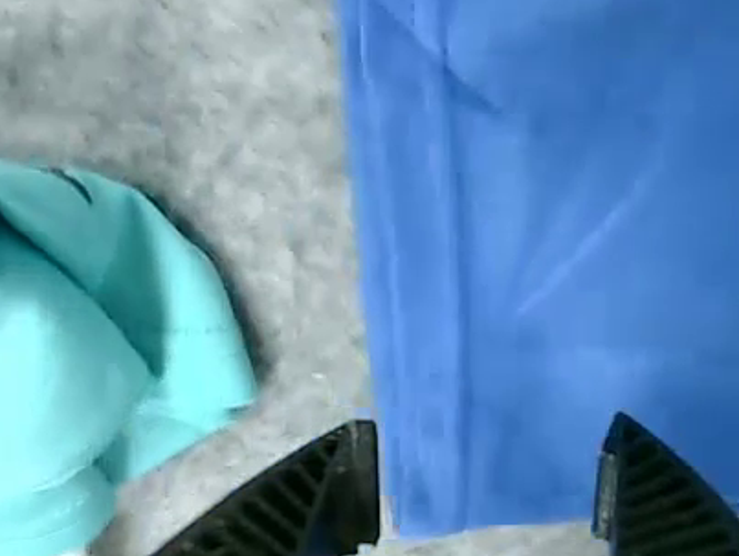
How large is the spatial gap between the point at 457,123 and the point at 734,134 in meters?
0.058

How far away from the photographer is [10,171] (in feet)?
0.511

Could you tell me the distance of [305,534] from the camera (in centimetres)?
10.6

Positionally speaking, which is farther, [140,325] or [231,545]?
[140,325]

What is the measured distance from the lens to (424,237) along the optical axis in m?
0.184

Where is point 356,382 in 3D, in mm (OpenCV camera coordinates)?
(-3, 27, 214)

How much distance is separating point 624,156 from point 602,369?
5.1cm

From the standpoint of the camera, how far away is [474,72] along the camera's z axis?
16.9 cm

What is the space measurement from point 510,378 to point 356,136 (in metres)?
0.069

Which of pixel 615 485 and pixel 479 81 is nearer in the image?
pixel 615 485

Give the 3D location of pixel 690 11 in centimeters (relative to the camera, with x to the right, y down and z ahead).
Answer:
(6.3, -5.2, 16.3)

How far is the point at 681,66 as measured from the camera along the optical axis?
168mm

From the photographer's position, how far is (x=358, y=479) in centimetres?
12.3

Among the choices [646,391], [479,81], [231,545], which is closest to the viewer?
[231,545]

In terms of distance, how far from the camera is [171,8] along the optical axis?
0.179m

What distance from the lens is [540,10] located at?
6.40 inches
